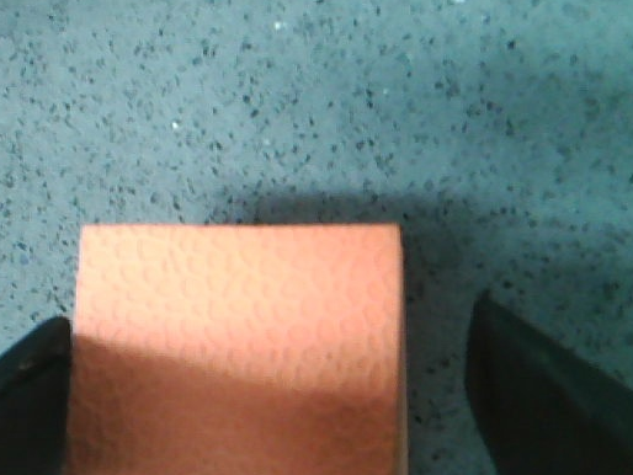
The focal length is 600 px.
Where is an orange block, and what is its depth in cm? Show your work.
Position in the image: (240, 358)
Edges: (75, 361), (404, 361)
Size in pixels = 404 - 75 = 329 px
True size ≈ 5.6 cm
Depth = focal length * true size / size in pixels = 600 * 5.6 / 329 = 10.2 cm
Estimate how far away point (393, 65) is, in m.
0.17
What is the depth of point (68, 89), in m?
0.19
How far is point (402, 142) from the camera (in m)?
0.17
